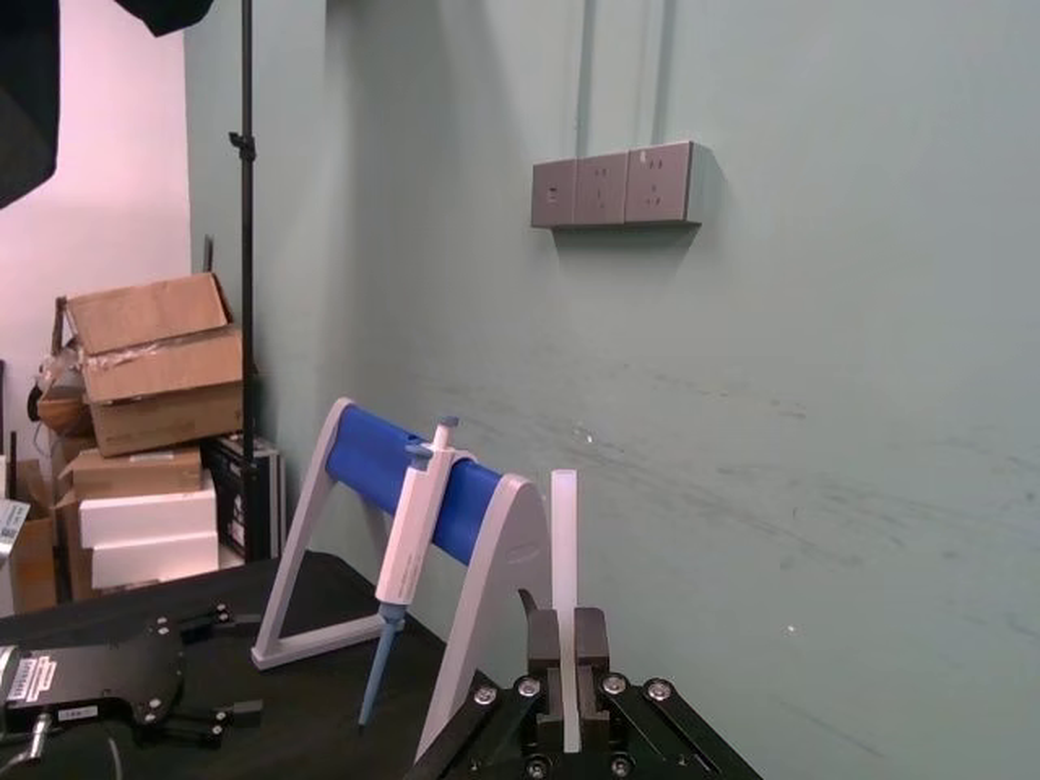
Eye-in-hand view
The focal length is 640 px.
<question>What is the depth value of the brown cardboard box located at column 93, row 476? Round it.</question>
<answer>The depth is 63 in.</answer>
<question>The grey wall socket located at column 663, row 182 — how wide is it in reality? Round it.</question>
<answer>Roughly 3 in.</answer>
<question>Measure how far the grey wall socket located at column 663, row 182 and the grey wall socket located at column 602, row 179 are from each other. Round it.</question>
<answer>It comes to 4 in.</answer>
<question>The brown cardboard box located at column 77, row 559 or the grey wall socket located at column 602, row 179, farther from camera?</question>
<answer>The brown cardboard box, it's more distant.</answer>
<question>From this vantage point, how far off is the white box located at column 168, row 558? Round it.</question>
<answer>64 in or so.</answer>
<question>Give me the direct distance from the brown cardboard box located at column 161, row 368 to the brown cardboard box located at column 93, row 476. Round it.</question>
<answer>The distance is about 12 in.</answer>
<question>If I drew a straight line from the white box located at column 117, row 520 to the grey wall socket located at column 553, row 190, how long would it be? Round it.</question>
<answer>Somewhere around 55 in.</answer>
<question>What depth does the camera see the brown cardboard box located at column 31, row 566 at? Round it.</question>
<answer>Somewhere near 71 in.</answer>
